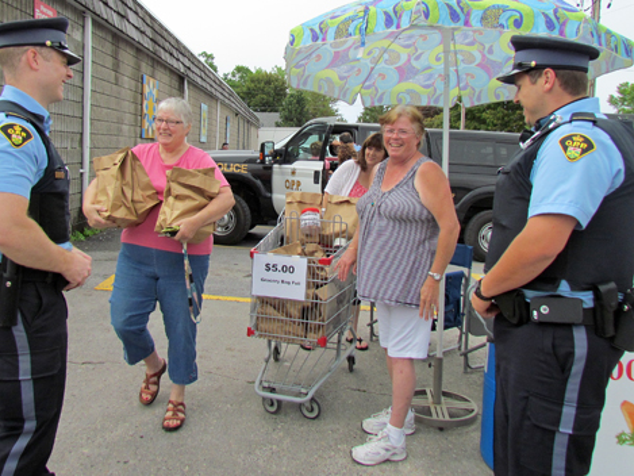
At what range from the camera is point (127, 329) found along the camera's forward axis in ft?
9.70

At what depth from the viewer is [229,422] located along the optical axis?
309 cm

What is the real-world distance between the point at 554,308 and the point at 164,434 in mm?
2216

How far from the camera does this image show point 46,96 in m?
1.93

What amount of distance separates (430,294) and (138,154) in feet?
6.03

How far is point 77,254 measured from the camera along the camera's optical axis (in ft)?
6.31

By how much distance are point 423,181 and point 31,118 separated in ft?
5.81

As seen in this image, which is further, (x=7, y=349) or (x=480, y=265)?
(x=480, y=265)

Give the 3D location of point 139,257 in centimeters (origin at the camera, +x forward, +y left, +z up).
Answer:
(294, 101, -11)

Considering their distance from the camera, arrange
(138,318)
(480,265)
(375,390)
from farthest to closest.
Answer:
(480,265), (375,390), (138,318)

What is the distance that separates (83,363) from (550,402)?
3.20 metres

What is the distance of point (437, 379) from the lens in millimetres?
3269

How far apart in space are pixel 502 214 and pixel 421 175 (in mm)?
829

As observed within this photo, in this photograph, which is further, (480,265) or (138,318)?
(480,265)

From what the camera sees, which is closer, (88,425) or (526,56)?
(526,56)

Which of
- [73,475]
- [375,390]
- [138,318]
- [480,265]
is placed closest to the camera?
[73,475]

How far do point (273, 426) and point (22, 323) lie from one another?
1.74 meters

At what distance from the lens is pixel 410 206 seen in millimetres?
2658

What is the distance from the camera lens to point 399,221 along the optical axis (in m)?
2.71

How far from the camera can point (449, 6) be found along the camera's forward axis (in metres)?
2.57

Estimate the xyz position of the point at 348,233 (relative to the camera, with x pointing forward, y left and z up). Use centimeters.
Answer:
(357, -21, 3)

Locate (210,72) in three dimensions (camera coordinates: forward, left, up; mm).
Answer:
(18345, 3802, 5885)

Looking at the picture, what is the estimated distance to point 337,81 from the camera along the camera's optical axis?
432 centimetres
